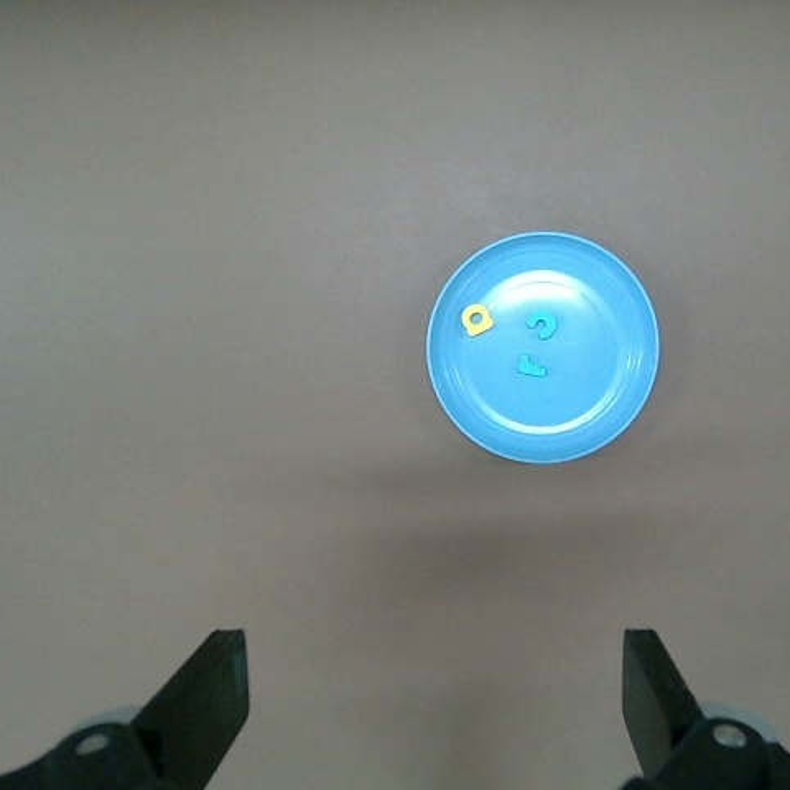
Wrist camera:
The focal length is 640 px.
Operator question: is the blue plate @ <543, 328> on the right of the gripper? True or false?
True
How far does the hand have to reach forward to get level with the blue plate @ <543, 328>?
40.4 centimetres more.
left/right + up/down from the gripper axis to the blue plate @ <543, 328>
Shift 6.8 centimetres right and 9.2 centimetres up.
